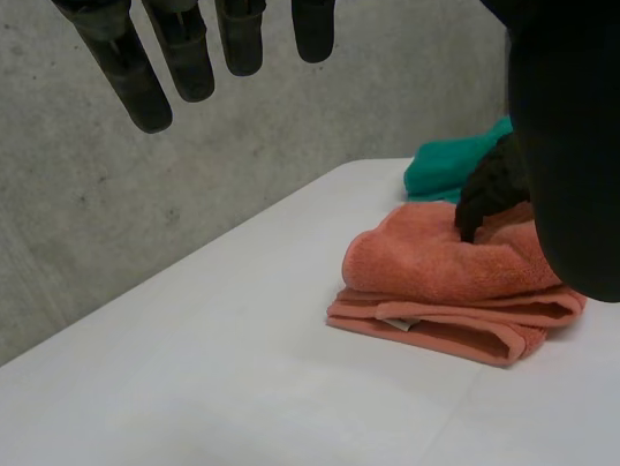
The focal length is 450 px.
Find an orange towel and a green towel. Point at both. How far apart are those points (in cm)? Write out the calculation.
Orange towel: pixel (486, 299), depth ≈ 37.6 cm
Green towel: pixel (436, 175), depth ≈ 64.2 cm
Difference across the image ≈ 13.7 cm
Depth difference = 64.2 − 37.6 = 26.6 cm
Total distance = √(difference across the image² + depth difference²) = √(13.7² + 26.6²) = 29.9 cm
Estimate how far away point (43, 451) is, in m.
0.396
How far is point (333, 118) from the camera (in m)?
0.993
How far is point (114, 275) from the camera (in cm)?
67.6
